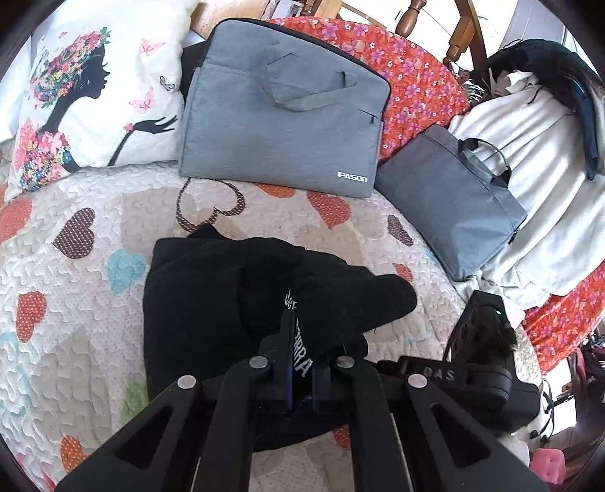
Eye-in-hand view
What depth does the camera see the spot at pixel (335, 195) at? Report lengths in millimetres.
Depth: 442 millimetres.
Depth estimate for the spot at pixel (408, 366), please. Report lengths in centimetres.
It's roughly 11.4 centimetres from the lens.
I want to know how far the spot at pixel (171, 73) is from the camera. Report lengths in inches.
I'd say 9.2 inches.
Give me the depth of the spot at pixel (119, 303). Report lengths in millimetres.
About 180 millimetres.
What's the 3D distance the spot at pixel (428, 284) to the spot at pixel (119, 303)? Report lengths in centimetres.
Approximately 48.3 centimetres.
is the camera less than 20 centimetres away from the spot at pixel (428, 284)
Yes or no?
No
